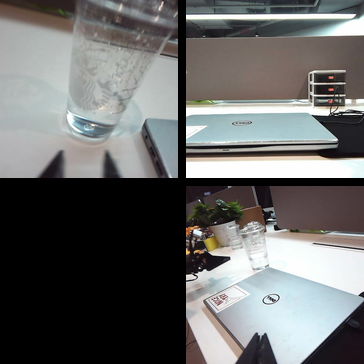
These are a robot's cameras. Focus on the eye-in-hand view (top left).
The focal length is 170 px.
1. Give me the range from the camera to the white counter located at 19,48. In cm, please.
~32.4 centimetres
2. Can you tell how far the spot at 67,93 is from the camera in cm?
~25.3 centimetres
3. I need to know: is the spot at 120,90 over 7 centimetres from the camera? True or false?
true
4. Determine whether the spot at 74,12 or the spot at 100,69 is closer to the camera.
the spot at 100,69
